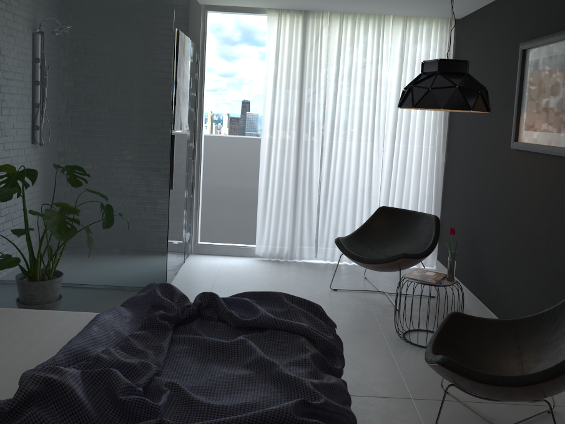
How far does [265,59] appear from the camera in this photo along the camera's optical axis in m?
5.43

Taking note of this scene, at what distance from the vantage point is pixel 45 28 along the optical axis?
417 centimetres

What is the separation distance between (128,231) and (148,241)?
18cm

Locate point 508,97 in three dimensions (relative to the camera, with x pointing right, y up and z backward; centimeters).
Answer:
(165, 84, -398)

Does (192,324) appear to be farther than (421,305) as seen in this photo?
No

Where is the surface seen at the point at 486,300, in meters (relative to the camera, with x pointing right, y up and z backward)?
(1.57, -0.68, -4.30)

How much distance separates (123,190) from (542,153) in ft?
10.0

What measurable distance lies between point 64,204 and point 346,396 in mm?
2837

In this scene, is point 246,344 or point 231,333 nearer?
point 246,344

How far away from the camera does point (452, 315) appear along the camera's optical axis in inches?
120

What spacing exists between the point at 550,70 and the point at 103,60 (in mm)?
3182

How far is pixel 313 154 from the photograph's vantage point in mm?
5466

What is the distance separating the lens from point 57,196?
14.5 ft

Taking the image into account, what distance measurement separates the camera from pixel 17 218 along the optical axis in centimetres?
444

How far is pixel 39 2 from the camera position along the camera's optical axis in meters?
4.14

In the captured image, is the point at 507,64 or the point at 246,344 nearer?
the point at 246,344

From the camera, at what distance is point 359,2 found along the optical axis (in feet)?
15.3

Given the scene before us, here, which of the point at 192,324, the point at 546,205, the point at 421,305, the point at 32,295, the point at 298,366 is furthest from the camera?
the point at 421,305

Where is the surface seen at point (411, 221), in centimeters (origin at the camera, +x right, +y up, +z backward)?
(116, -8, -495)

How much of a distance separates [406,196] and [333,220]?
0.77 meters

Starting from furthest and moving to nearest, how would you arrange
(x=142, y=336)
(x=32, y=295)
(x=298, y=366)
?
1. (x=32, y=295)
2. (x=142, y=336)
3. (x=298, y=366)

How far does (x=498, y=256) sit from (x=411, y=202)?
1586 mm

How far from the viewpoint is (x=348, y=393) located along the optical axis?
2179mm
